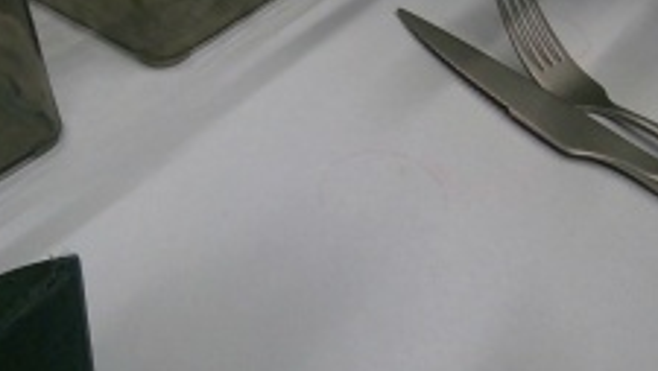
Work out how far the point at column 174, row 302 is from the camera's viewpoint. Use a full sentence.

The estimated depth of the point at column 174, row 302 from the camera is 16.6 cm.

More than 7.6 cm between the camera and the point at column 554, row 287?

Yes.

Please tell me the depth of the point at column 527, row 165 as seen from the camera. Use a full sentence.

Measured from the camera, the point at column 527, row 165 is 21.3 cm away.

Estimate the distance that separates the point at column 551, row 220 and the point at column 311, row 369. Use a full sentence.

Measured in 3D, the distance from the point at column 551, row 220 to the point at column 311, row 369 is 9.2 cm.

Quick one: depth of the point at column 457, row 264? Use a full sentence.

The point at column 457, row 264 is at a depth of 18.2 cm.

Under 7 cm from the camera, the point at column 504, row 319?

No.

